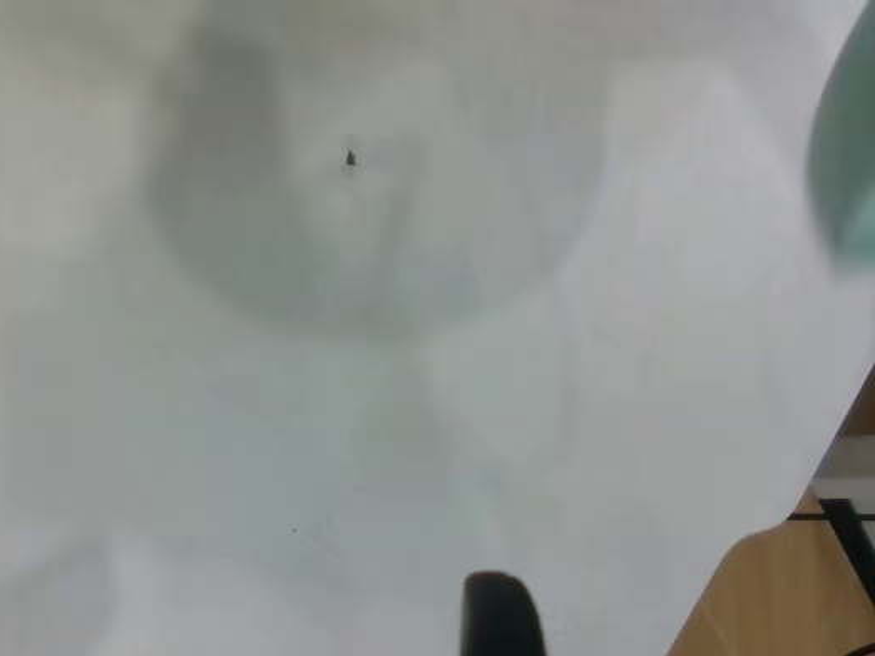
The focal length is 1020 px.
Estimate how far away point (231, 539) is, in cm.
30.0
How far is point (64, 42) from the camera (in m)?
0.276
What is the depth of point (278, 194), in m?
0.316
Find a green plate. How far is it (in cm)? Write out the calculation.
Location: (849, 151)
Opposite edges: (841, 51), (841, 261)
Span in pixels = 261 - 51 = 210 px
Actual span ≈ 11.2 cm
Depth = focal length * actual span / span in pixels = 1020 * 11.2 / 210 = 54.4 cm
